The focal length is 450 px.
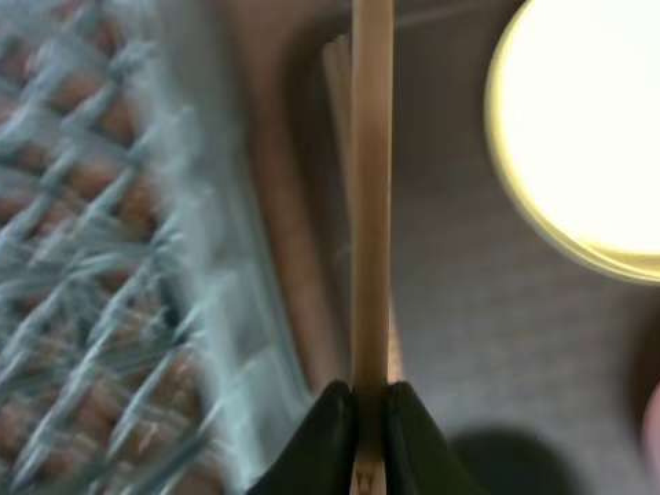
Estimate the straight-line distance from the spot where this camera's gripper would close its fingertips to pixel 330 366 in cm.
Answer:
15.6

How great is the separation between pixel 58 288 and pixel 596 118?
1.042ft

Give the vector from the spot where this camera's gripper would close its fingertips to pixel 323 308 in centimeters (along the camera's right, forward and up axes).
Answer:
(-0.9, 15.6, 0.0)

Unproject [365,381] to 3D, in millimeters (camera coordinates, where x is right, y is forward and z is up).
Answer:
(7, 91, -27)

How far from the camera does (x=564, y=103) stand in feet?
0.797

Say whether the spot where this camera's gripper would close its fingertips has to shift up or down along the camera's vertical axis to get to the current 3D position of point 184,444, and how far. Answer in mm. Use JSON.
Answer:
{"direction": "down", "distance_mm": 74}

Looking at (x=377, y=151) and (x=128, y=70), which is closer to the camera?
(x=377, y=151)

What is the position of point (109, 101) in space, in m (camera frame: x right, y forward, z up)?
(-0.127, 0.266, 0.085)

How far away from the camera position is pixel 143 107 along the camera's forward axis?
0.864 feet

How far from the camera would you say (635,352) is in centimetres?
23.2

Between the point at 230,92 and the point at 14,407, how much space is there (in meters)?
0.216

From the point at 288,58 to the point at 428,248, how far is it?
0.139 metres

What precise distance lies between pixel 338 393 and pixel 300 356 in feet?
0.543

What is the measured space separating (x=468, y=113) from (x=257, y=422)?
0.197 meters

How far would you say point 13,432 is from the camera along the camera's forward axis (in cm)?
26.0

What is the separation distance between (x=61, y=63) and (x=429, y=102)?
0.216m

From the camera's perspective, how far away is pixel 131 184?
262mm

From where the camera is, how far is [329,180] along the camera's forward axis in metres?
0.259

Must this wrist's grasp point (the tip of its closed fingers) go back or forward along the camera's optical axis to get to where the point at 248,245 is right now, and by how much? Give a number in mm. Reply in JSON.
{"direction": "forward", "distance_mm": 137}

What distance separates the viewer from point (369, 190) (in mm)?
88

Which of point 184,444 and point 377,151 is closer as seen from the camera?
point 377,151

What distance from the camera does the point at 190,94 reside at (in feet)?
0.700

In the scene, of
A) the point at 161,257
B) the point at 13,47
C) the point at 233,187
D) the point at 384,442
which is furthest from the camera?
the point at 13,47

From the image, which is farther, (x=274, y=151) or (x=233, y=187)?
(x=274, y=151)

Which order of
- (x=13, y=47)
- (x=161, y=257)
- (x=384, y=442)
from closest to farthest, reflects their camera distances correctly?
(x=384, y=442) → (x=161, y=257) → (x=13, y=47)

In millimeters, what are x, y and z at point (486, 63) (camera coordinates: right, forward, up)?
(91, 253, 107)

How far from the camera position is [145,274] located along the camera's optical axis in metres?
0.254
